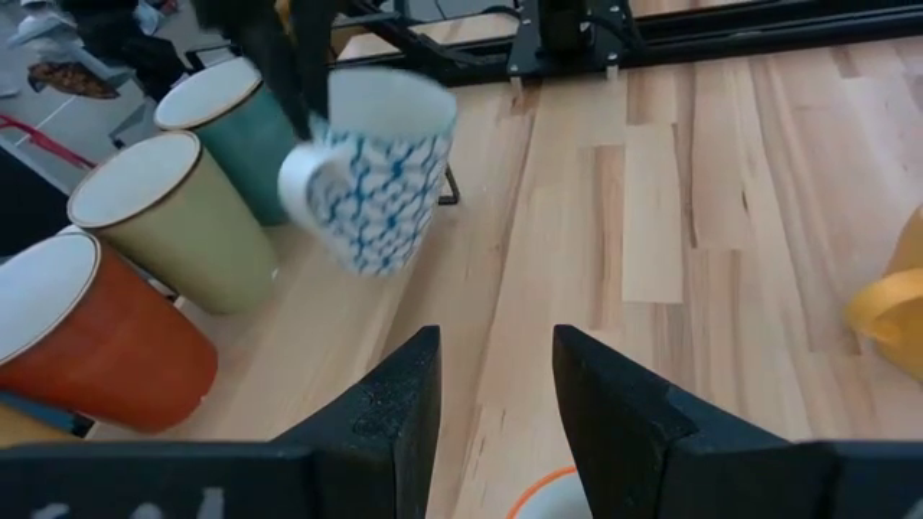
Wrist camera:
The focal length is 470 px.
**Question:** The orange-rimmed mug seen at (107, 355) — depth?
**Answer:** About 0.261 m.

**Question:** sideways and vertical correction to aim the gripper at the blue mug seen at (361, 178)?
**Answer:** 0.060 m left and 0.014 m up, then it's aligned.

**Question:** vertical offset of the orange-rimmed mug seen at (107, 355) from the tool axis in the gripper's frame?
**Answer:** Nudge it 0.084 m down.

**Question:** What lateral correction lines the TCP up with the orange-yellow mug seen at (886, 307)?
**Answer:** About 0.195 m right.

**Question:** Given the gripper's current pointing direction, how far ahead of the fingertips is the blue mug seen at (361, 178)?
**Answer:** 0.138 m from the fingertips.

**Question:** how far forward along the tool axis is the orange-yellow mug seen at (886, 307) relative to the finger tips
**Answer:** The orange-yellow mug seen at (886, 307) is 0.106 m ahead.

**Question:** How far left or right should I steer the arm to line up with the orange-rimmed mug seen at (107, 355)?
**Answer:** 0.209 m left, more or less.

